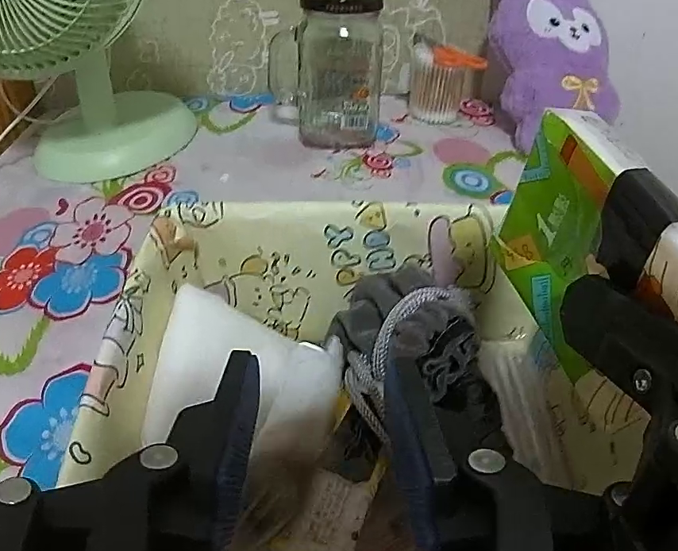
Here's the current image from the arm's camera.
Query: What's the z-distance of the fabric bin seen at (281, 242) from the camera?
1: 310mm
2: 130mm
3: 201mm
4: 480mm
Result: 3
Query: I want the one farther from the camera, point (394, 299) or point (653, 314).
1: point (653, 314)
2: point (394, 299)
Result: 2
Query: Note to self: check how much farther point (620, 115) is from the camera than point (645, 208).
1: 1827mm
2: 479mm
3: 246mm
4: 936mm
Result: 2
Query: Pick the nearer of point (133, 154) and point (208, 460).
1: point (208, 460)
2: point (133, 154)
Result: 1
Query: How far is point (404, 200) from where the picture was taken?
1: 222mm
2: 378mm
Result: 2
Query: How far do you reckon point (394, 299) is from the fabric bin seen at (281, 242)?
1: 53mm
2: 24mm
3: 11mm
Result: 1
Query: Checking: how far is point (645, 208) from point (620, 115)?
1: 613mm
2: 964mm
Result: 1
